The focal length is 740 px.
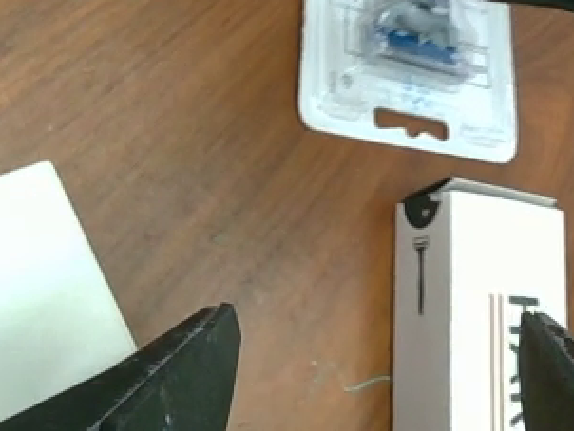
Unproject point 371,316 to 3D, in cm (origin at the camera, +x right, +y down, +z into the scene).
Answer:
(3.1, 3.6, 26.7)

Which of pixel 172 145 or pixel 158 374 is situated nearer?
pixel 158 374

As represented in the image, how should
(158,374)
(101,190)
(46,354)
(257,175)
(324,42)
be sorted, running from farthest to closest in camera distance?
1. (324,42)
2. (257,175)
3. (101,190)
4. (46,354)
5. (158,374)

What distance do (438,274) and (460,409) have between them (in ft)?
0.149

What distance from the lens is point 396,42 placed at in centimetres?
27.8

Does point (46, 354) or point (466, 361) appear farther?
point (466, 361)

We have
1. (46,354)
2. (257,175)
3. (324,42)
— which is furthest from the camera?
(324,42)

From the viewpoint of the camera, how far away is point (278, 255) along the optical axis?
0.254m

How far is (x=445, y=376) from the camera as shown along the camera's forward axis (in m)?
0.241

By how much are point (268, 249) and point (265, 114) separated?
47 millimetres

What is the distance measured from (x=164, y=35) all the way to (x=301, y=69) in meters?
0.049

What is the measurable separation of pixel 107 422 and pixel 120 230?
0.143 metres

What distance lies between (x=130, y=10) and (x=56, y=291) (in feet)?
0.329

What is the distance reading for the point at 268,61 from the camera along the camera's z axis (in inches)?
10.38

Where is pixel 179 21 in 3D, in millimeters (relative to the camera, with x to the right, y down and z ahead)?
(-34, -64, 251)

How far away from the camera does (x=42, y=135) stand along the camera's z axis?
0.742ft

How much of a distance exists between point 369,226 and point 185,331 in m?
0.149

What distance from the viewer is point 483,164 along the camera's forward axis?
30.3 cm

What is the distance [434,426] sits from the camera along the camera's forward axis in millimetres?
243

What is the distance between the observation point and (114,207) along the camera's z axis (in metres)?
0.232

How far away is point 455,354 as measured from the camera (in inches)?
9.42

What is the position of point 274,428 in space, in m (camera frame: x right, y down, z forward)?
(-0.003, 0.069, 0.244)

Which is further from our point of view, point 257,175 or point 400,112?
point 400,112
